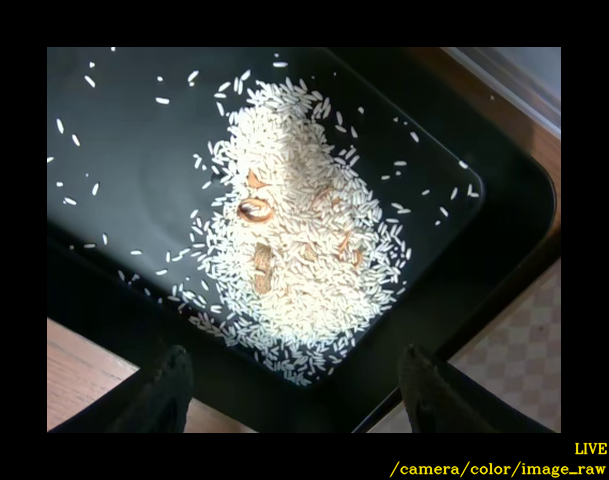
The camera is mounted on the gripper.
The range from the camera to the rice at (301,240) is 18.9 cm.
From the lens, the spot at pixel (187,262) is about 19.5 cm away.
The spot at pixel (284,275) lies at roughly 19.6 cm from the camera.
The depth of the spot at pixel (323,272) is 19.6 cm.
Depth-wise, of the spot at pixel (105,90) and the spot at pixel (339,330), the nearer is the spot at pixel (105,90).
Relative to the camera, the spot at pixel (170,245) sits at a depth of 19.2 cm.
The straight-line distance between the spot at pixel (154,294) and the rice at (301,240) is 9.2 cm.
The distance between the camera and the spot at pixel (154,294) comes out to 20.1 cm.
